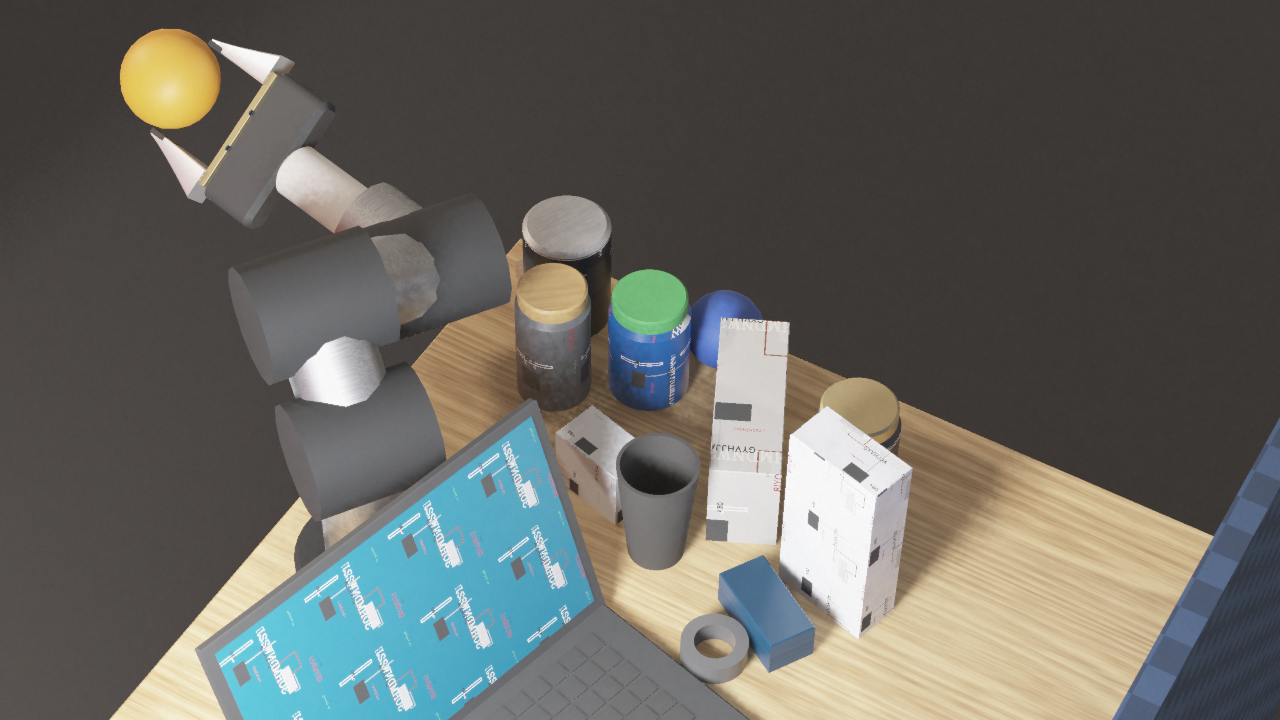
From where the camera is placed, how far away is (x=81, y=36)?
3.71 m

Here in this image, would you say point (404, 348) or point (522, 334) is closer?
point (522, 334)

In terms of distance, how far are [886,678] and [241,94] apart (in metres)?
1.82

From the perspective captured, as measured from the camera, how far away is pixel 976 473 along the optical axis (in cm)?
221.5

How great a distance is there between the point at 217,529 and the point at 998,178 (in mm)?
1125

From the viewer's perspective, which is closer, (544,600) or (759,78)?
(544,600)

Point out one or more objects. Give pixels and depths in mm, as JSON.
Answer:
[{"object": "box", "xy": [748, 431], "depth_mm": 2126}]

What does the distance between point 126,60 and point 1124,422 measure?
1503mm

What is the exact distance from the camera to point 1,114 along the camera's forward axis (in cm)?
360.3

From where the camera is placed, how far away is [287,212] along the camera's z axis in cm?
348.7

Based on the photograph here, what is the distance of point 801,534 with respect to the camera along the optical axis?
2.08 metres

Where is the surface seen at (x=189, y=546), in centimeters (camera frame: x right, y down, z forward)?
(-51.9, 21.5, 312.5)

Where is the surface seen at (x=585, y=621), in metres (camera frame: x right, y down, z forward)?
(-0.042, 0.202, 2.096)

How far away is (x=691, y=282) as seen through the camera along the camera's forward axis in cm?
341.4

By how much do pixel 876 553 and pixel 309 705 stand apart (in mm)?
436

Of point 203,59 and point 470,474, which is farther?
point 203,59

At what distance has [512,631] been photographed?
2.05 meters

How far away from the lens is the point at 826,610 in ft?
6.93
